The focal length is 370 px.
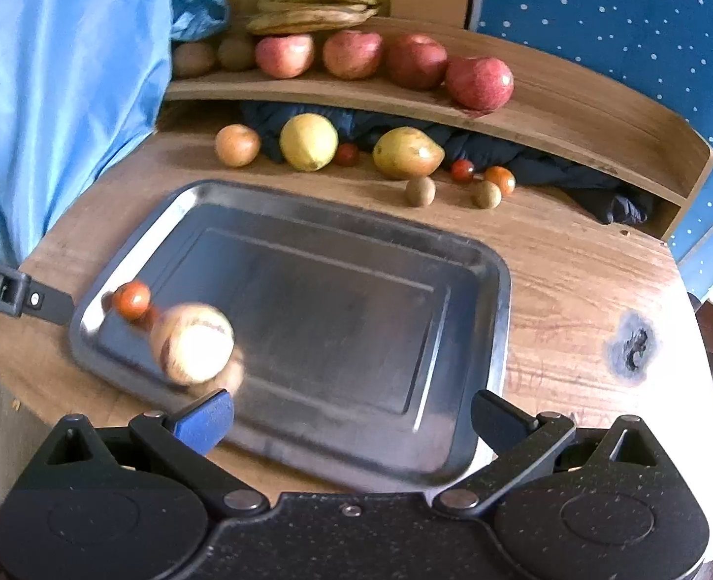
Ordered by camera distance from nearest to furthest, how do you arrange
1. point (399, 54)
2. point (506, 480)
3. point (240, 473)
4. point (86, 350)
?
point (506, 480) → point (240, 473) → point (86, 350) → point (399, 54)

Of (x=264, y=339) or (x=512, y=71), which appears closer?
(x=264, y=339)

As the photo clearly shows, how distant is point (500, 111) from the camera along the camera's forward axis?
0.337m

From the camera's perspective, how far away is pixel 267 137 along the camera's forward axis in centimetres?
37.0

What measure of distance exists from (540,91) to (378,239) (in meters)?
0.288

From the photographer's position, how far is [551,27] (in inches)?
11.68

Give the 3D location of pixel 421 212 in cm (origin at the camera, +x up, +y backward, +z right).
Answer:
(7.0, -32.5, 5.9)

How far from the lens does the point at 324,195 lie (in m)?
0.335

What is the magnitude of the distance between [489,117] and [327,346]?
0.277 m

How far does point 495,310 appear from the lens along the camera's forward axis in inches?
9.66

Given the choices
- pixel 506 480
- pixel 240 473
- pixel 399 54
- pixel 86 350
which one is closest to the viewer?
pixel 506 480

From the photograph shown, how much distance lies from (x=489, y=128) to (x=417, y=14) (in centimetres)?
17.5

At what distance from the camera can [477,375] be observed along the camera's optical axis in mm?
221

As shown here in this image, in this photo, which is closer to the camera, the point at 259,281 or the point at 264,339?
the point at 264,339

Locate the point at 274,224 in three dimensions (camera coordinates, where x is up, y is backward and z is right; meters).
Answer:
(0.056, -0.304, -0.070)

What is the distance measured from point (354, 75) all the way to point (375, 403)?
1.077ft

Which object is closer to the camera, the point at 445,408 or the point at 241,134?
the point at 445,408

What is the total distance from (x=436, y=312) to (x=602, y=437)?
183 millimetres

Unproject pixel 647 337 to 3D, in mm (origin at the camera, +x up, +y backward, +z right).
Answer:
(-39, -248, 256)

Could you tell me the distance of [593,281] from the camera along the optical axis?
0.284 m

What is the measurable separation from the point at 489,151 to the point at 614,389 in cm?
25.7

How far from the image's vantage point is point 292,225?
0.303 meters

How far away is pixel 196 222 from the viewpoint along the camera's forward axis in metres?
0.304
